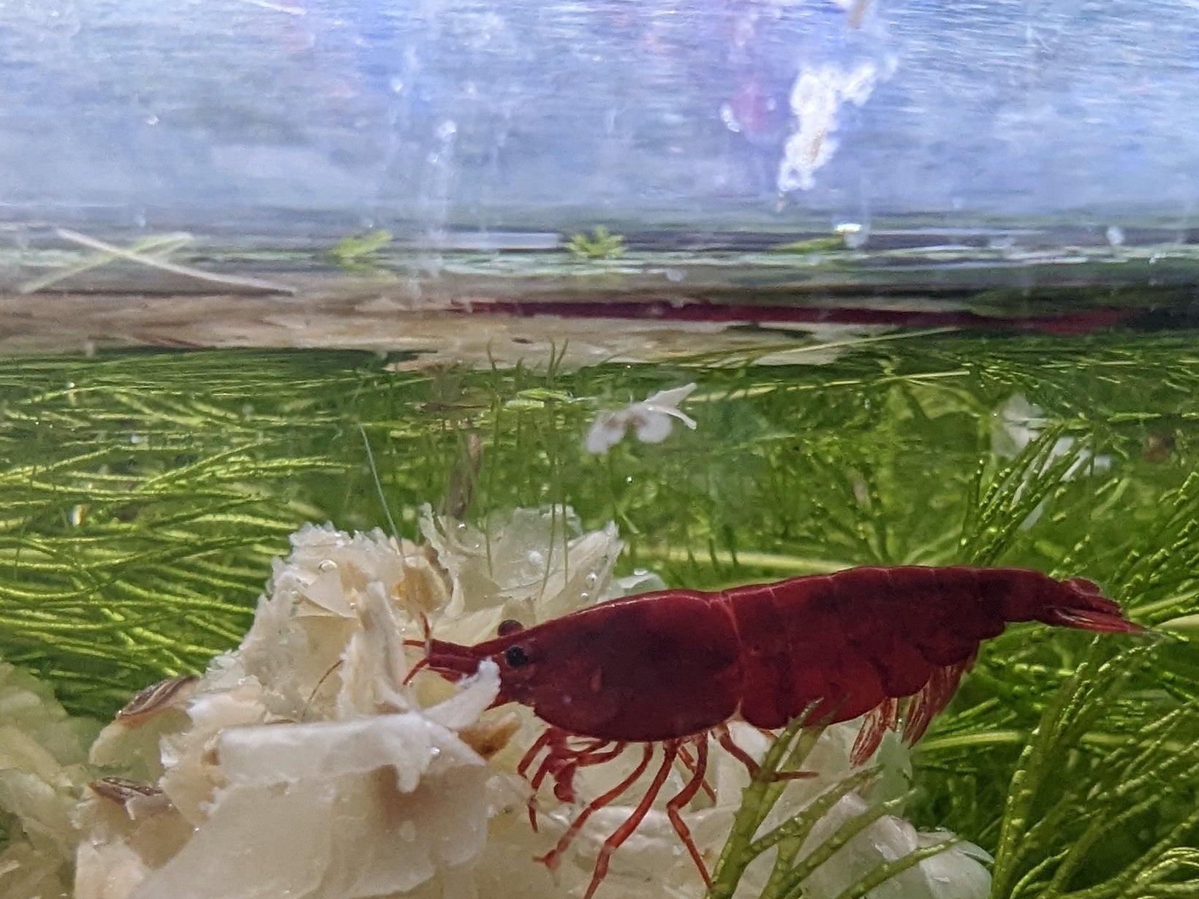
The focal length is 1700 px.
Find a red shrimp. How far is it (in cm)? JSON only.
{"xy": [751, 668], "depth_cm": 6.5}
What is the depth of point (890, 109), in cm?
9.2
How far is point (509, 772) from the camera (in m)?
0.07
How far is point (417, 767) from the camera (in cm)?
5.7
